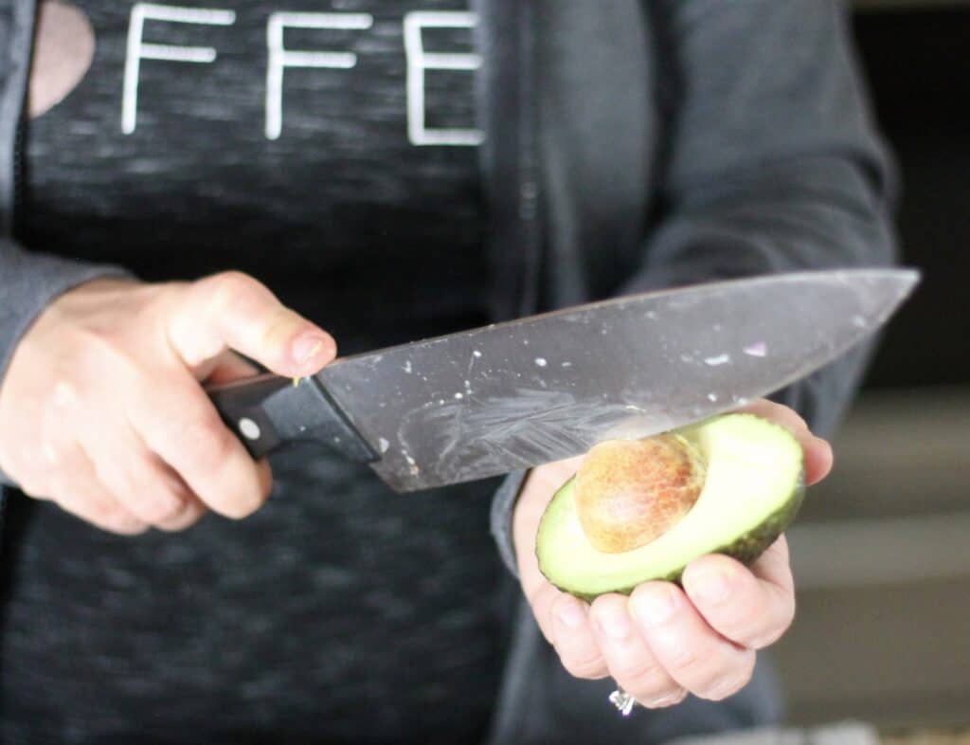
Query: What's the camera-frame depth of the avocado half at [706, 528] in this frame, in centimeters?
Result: That's 56.1 centimeters.
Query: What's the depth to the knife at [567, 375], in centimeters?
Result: Close to 61.0 centimeters.
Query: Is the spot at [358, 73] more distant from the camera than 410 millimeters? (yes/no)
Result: Yes.
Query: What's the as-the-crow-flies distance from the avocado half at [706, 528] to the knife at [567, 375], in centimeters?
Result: That's roughly 8.4 centimeters.
